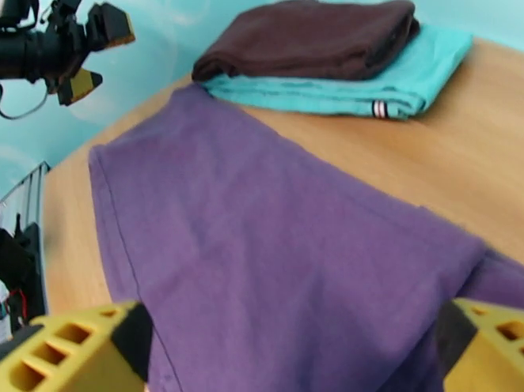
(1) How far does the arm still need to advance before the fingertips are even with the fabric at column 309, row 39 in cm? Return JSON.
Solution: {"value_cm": 39.8}
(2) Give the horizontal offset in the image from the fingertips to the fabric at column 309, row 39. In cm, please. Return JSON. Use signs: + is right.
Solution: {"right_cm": 1.8}
